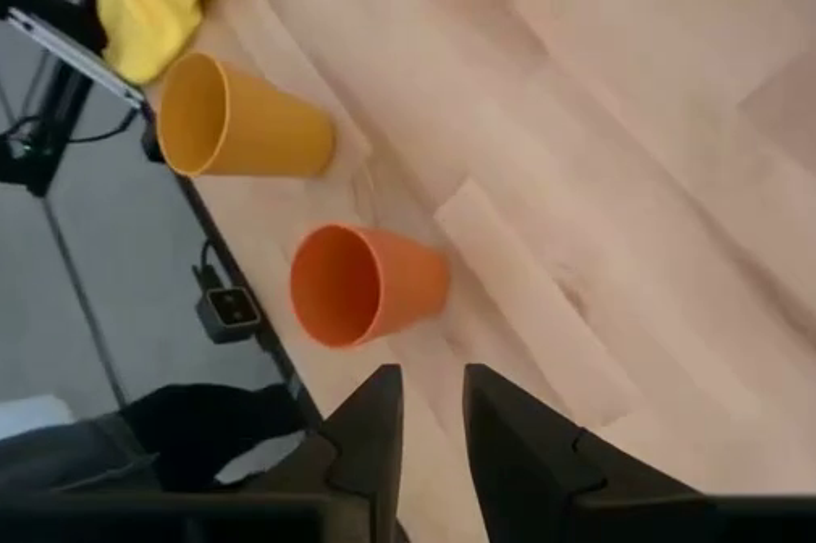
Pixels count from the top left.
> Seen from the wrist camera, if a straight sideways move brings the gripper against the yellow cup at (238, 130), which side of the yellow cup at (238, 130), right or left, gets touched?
Right.
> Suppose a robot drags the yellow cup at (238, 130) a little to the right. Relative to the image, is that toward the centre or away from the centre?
Toward the centre.
